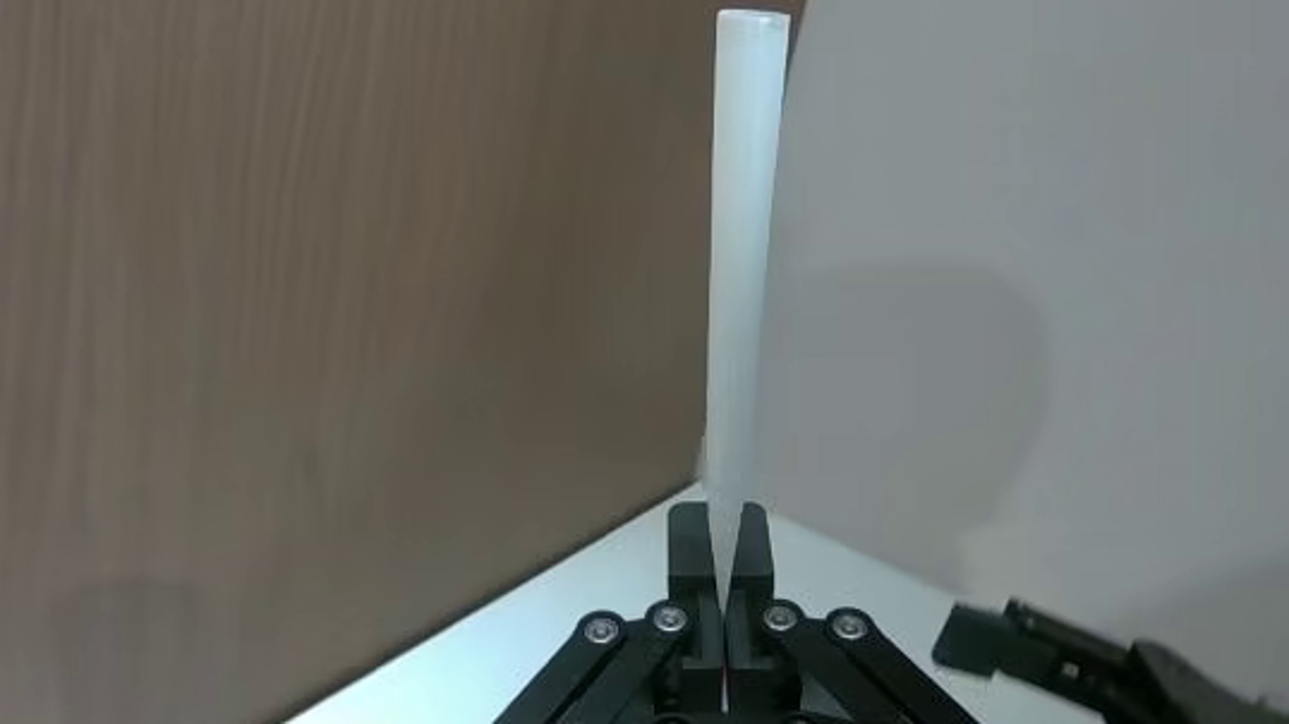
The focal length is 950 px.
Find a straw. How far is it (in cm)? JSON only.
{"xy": [743, 250], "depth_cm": 14.7}
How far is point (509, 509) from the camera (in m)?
0.615
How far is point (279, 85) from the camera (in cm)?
36.5
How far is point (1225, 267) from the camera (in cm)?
61.8
